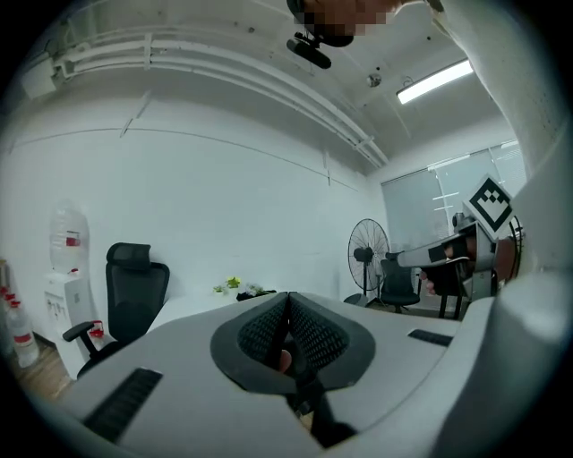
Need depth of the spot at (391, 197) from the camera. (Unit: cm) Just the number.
260.3
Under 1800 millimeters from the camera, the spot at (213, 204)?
Yep
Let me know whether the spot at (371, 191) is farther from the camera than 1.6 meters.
Yep
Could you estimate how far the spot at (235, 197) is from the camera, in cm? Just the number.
124.1
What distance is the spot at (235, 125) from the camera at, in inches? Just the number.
54.1
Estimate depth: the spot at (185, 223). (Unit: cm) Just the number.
97.4
